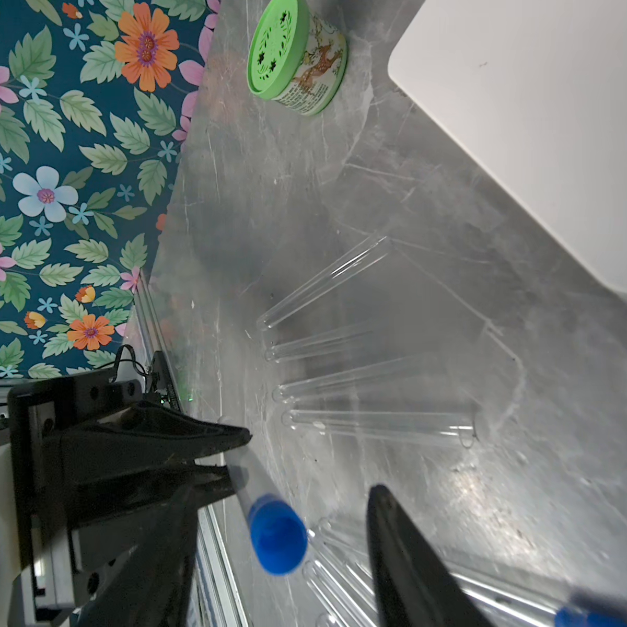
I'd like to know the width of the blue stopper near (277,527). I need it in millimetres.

16

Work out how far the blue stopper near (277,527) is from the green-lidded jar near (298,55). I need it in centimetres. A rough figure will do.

27

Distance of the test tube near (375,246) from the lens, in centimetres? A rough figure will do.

23

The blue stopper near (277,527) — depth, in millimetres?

103

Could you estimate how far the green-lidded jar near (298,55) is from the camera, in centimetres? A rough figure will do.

25

